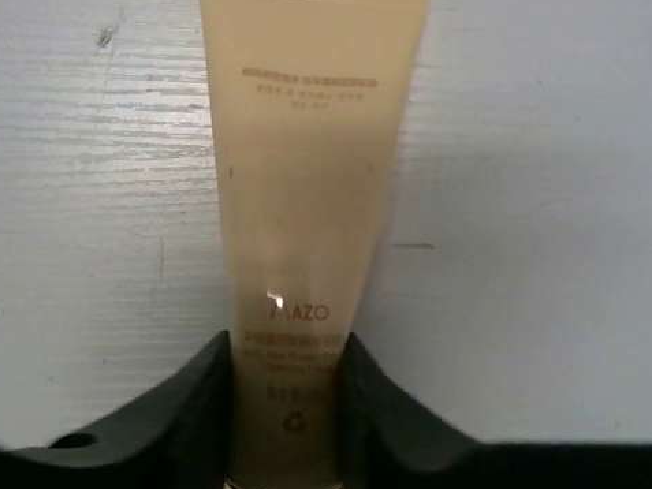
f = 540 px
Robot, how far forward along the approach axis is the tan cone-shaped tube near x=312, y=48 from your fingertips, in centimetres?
4.3 centimetres
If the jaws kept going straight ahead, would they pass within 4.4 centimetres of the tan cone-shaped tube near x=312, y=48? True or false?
false
